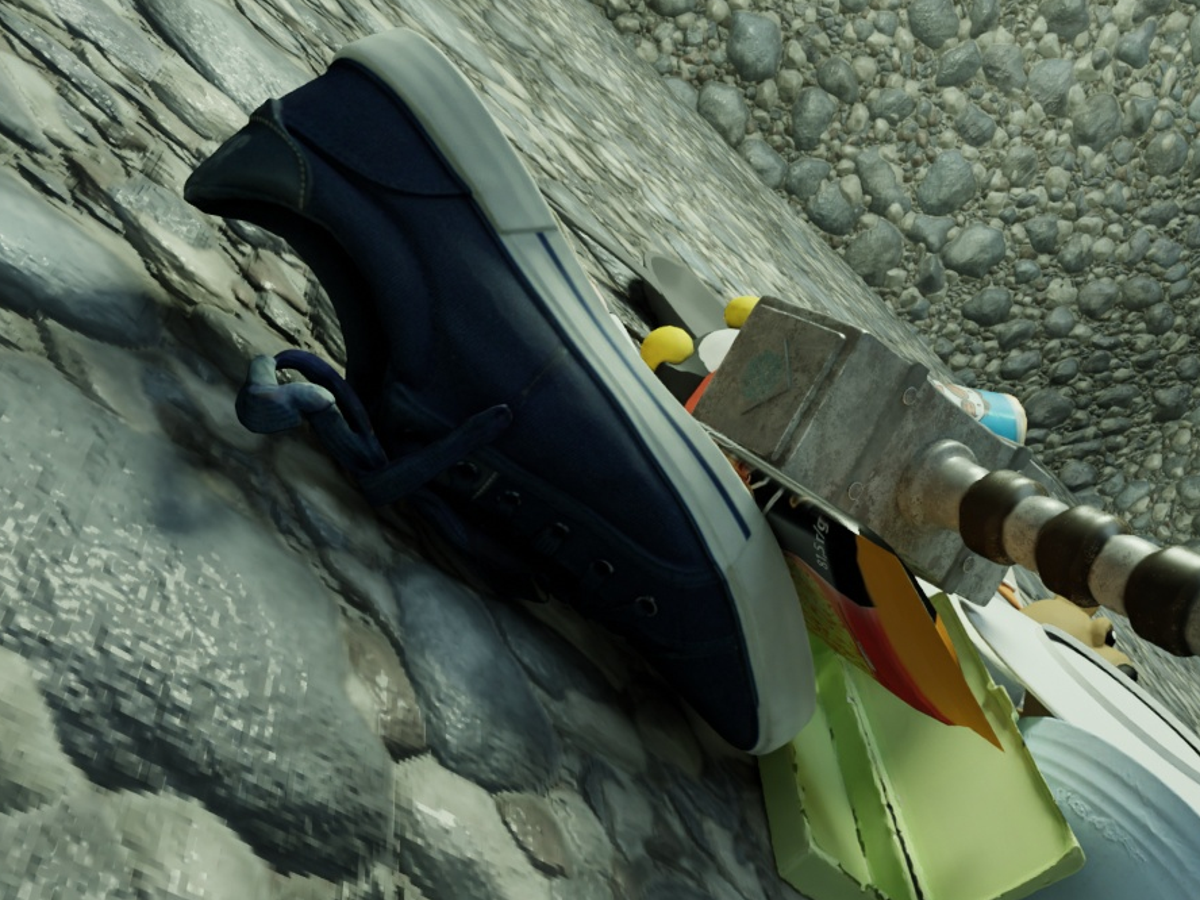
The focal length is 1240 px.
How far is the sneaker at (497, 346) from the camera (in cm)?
42.9
